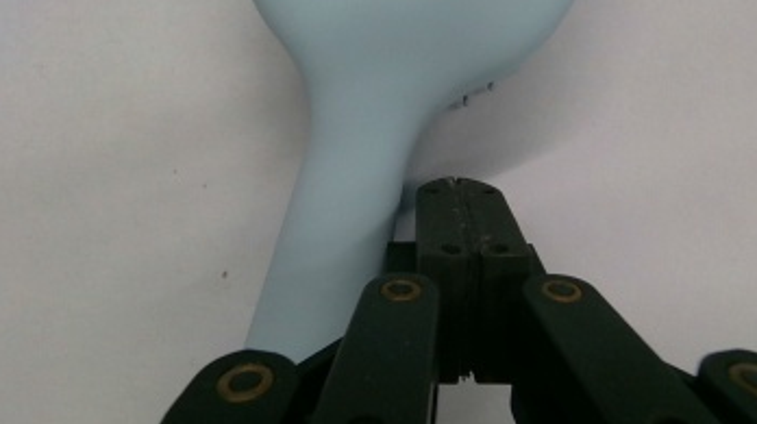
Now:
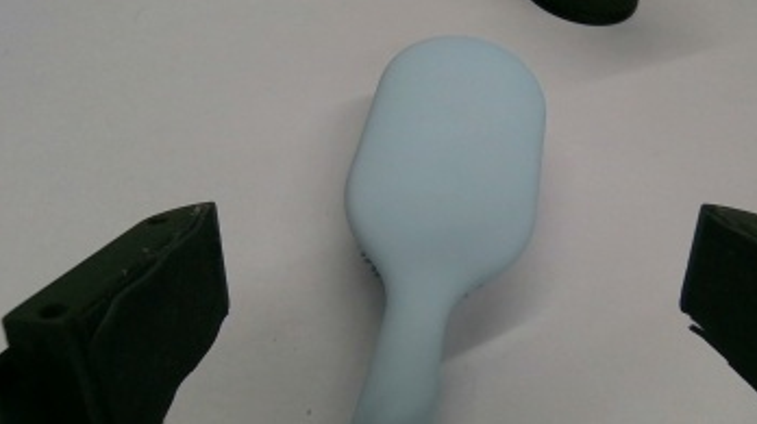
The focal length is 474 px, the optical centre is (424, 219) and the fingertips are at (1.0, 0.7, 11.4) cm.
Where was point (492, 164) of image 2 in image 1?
out of view
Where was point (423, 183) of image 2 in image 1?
out of view
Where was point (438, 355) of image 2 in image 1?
[393, 199]
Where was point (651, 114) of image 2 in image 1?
out of view
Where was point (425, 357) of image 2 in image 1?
[366, 205]
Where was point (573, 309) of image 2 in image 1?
[631, 130]
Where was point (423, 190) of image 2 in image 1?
out of view
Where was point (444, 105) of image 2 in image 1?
out of view
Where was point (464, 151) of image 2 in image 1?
out of view
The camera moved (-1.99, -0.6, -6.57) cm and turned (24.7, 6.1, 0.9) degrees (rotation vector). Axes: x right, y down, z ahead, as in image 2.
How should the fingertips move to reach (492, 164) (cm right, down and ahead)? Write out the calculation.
Match in image 1: out of view, so can't triangulate
Depth by eye ≈ 17.7 cm
Right of the camera = (x − centre x) × depth ÷ focal length = (492 − 424) × 17.7 ÷ 474 = 2.5 cm
Down from the camera = (y − centre y) × depth ÷ focal length = (164 − 219) × 17.7 ÷ 474 = -2.1 cm
From the fingertips = (right, down, depth) − fingertips = (2.5, -2.1, 17.7) − (1.0, 0.7, 11.4) = (1.5, -2.8, 6.3) cm
Would closing now pinch that exact spot? no
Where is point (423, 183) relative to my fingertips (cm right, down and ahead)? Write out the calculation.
Match in image 1: out of view, so can't triangulate
Depth by eye ≈ 16.7 cm
Right of the camera = (x − centre x) × depth ÷ focal length = (423 − 424) × 16.7 ÷ 474 = 0.0 cm
Down from the camera = (y − centre y) × depth ÷ focal length = (183 − 219) × 16.7 ÷ 474 = -1.3 cm
From the fingertips = (right, down, depth) − fingertips = (0.0, -1.3, 16.7) − (1.0, 0.7, 11.4) = (-1.0, -2.0, 5.3) cm
Would closing now pinch that exact spot? no
